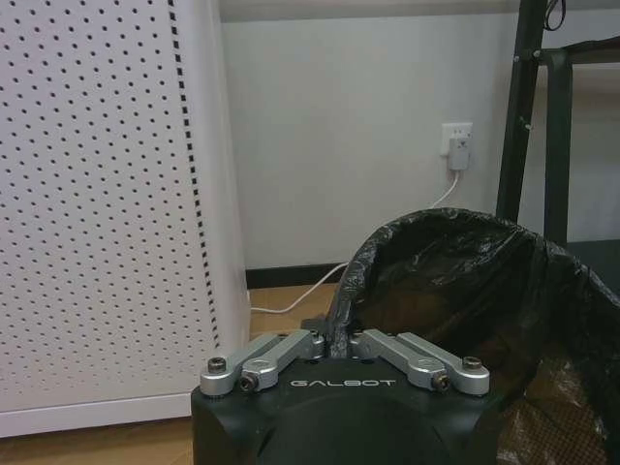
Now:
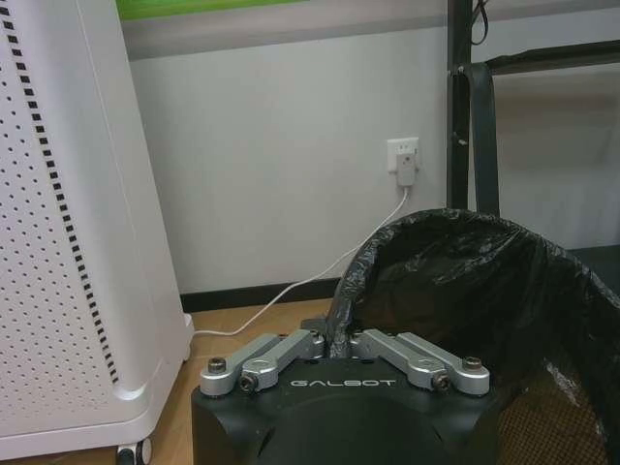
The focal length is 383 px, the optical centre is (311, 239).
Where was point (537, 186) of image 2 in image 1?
[578, 176]
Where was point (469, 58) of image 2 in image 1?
[540, 44]
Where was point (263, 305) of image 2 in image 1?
[311, 285]
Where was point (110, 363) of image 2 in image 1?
[215, 333]
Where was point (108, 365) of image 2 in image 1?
[214, 335]
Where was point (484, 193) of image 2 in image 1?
[556, 177]
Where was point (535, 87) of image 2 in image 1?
[587, 79]
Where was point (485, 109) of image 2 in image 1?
[563, 94]
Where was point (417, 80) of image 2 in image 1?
[477, 65]
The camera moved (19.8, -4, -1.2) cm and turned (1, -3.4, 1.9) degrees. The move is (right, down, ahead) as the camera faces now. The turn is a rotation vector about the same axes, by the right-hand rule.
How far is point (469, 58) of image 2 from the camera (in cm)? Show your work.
In image 1: (540, 44)
Lens distortion: small
Without the rotation = (540, 44) rotated by (-1, 3.4, -1.9) degrees = (563, 37)
Parallax in x = 563 - 469 = 94 px
Pixels from centre = 563 - 311 = 252 px
Depth = (focal length * move right - pixels from centre * move ahead) / parallax = (383 * 19.8 - 252 * (-1.2)) / 94 = (7583.4 - (-302.4)) / 94 = 7885.8 / 94 = 83.9 cm
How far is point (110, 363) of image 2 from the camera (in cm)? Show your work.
In image 1: (215, 333)
Lens distortion: small
Without the rotation = (215, 333) rotated by (-1, 3.4, -1.9) degrees = (242, 342)
Parallax in x = 242 - 110 = 132 px
Pixels from centre = 242 - 311 = -69 px
Depth = (focal length * move right - pixels from centre * move ahead) / parallax = (383 * 19.8 - (-69) * (-1.2)) / 132 = (7583.4 - 82.8) / 132 = 7500.6 / 132 = 56.8 cm
